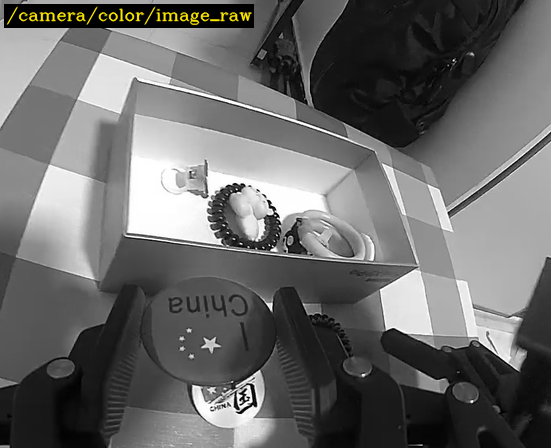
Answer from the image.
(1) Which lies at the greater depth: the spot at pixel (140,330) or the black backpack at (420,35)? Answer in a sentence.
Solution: Between the spot at pixel (140,330) and the black backpack at (420,35), the more distant from the lens is the black backpack at (420,35).
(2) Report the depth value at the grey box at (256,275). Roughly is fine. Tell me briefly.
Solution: The depth of the grey box at (256,275) is 7 inches.
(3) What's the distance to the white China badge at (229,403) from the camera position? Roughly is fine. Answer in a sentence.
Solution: The distance from the camera to the white China badge at (229,403) is 7 inches.
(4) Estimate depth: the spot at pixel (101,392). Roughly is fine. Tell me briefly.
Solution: The depth of the spot at pixel (101,392) is 3 inches.
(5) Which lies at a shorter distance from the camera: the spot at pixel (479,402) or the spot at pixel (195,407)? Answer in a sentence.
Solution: Of the two, the spot at pixel (479,402) and the spot at pixel (195,407), the one nearest the camera is the spot at pixel (479,402).
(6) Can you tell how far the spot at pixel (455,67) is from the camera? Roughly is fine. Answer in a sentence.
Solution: The distance from the camera to the spot at pixel (455,67) is 19 inches.
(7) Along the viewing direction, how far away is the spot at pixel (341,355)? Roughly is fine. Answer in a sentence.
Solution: The image puts the spot at pixel (341,355) at a depth of 4 inches.
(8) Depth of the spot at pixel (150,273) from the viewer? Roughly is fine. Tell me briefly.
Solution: The spot at pixel (150,273) sits 6 inches from the camera.
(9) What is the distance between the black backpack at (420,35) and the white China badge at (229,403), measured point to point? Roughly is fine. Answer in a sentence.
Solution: The segment joining the black backpack at (420,35) and the white China badge at (229,403) has a length of 20 inches.
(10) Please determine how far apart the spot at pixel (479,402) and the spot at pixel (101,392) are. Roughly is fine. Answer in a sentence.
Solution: The spot at pixel (101,392) lies at a distance from the spot at pixel (479,402) of about 3 inches.
